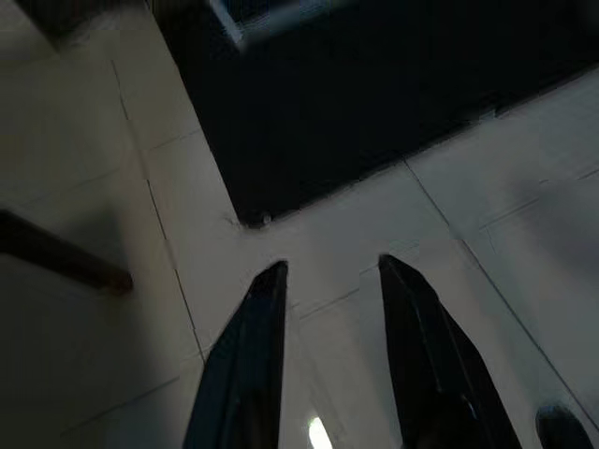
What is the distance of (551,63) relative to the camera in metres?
0.907

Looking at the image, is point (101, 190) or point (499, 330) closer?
point (499, 330)

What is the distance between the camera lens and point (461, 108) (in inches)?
35.04

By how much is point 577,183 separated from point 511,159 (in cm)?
13.5

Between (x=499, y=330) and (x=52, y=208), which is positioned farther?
(x=52, y=208)

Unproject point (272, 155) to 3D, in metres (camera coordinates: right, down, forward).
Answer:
(-0.071, -0.163, 0.899)

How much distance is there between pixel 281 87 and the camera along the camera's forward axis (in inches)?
38.77

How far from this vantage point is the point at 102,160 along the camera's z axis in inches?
37.91

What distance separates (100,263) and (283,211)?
0.374 metres

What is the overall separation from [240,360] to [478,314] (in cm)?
71.1

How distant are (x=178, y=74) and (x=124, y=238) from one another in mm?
491

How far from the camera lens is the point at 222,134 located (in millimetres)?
945

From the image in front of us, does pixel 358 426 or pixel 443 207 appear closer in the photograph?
pixel 358 426

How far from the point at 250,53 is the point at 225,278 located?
0.642 m

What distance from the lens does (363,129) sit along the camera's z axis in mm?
899

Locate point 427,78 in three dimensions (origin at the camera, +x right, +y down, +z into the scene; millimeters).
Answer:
(302, -360, 937)

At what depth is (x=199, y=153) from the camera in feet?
3.047

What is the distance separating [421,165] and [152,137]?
66.0cm

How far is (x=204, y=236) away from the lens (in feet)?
2.741

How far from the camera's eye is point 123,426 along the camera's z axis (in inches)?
28.86

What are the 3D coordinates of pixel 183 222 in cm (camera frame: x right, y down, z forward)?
(-26.5, -0.8, 85.6)
